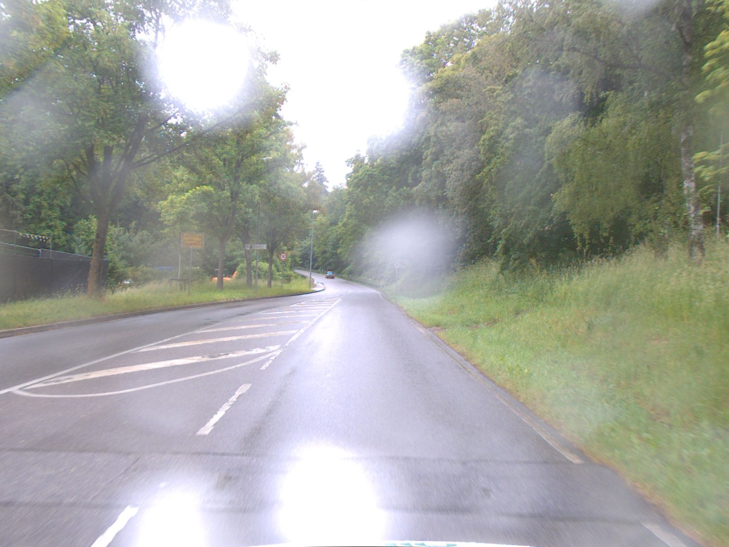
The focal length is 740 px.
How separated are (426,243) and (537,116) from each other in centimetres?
3683

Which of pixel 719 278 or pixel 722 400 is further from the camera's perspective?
pixel 719 278

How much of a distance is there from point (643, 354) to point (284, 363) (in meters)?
5.75

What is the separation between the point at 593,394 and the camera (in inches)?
369

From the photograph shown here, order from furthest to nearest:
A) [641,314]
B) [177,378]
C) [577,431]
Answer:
[641,314] → [177,378] → [577,431]

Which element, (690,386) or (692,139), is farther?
(692,139)

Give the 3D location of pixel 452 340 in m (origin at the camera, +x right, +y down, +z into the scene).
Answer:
(1.99, 1.45, 16.69)

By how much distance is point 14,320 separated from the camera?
17.0 metres

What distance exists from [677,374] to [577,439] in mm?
3800

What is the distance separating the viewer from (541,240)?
2570 centimetres

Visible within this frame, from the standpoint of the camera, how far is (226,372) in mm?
10791

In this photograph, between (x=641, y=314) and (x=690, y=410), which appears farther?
(x=641, y=314)

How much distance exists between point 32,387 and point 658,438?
24.1ft

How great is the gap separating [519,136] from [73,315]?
50.0ft

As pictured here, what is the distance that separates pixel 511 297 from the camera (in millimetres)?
25756

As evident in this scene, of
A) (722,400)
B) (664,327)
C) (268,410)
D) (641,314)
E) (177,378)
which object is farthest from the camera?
(641,314)

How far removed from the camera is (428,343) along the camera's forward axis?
16.3 meters

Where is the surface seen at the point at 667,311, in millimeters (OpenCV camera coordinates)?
(5547, 659, 13510)

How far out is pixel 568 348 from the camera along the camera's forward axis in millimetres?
14301

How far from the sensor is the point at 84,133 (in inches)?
897

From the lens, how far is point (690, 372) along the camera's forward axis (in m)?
9.81

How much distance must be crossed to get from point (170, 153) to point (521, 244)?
13.0 metres

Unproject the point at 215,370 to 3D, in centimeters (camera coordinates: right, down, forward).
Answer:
(-222, 138, 1094)
